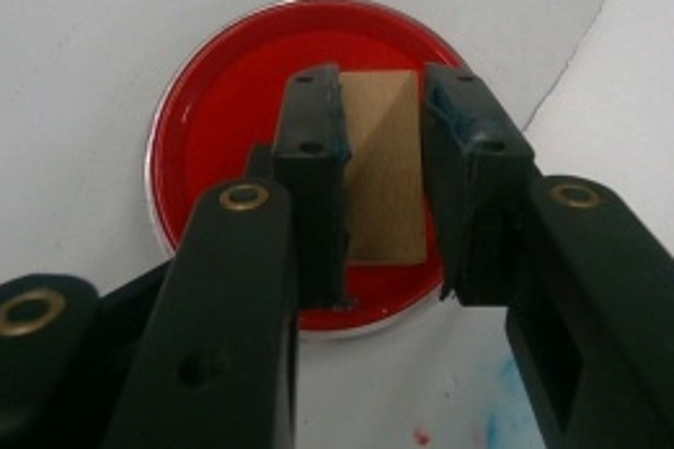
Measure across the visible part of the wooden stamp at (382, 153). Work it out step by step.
Physical span ≈ 3.6 cm
Edges: (378, 69), (388, 265)
Span in the image = √((388 − 378)² + (265 − 69)²) = 196 px
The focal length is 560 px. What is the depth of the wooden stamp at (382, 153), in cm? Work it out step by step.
Depth = focal length × physical span / span in the image = 560 × 3.6 / 196 = 10.3 cm
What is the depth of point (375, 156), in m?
0.101
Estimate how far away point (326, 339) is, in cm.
12.7
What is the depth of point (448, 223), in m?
0.091
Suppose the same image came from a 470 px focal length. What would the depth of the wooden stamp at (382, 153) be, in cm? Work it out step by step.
Depth = focal length × physical span / span in the image = 470 × 3.6 / 196 = 8.6 cm
